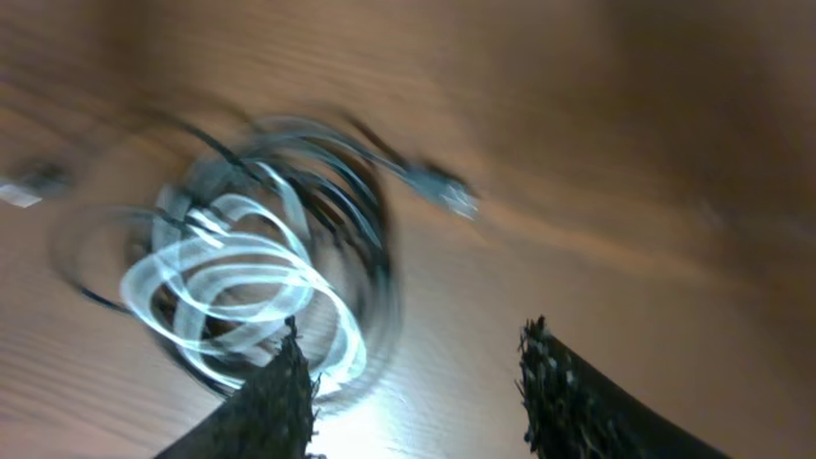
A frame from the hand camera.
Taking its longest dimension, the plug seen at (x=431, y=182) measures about 2 in.
